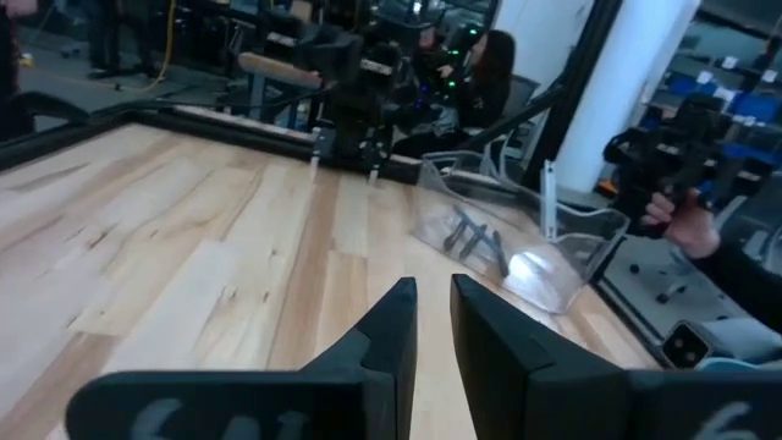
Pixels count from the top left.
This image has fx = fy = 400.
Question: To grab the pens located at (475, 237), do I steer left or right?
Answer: Right

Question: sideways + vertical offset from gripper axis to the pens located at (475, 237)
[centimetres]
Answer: 9.4 centimeters right / 13.7 centimeters down

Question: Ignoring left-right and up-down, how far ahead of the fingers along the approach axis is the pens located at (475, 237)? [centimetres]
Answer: 38.2 centimeters

